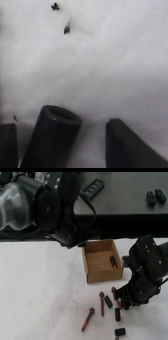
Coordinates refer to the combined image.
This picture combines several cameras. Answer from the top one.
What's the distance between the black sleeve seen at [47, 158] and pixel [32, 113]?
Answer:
2.3 centimetres.
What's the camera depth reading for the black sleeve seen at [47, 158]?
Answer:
11.3 centimetres.
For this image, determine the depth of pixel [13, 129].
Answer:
11.9 centimetres.
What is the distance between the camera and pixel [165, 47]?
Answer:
12.2 centimetres.
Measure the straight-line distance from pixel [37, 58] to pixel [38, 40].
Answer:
0.8 centimetres.
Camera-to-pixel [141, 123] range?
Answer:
12.6 centimetres.
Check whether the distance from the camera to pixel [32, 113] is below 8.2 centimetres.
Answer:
No.
